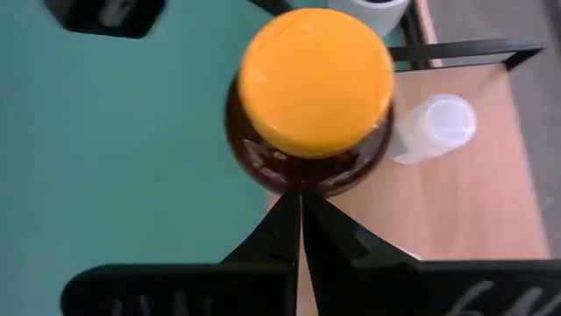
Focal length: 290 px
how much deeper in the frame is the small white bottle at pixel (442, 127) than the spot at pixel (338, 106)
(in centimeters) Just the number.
8.4
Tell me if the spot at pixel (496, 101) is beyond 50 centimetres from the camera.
no
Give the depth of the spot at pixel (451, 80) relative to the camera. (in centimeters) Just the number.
22.5
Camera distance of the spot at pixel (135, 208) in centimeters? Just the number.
36.3
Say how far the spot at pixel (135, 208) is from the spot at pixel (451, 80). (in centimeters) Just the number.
36.9
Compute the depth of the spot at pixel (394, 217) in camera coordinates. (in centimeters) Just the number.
20.3
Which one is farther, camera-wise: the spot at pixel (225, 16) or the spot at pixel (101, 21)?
spot at pixel (225, 16)
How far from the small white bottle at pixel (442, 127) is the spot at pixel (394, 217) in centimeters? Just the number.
7.4
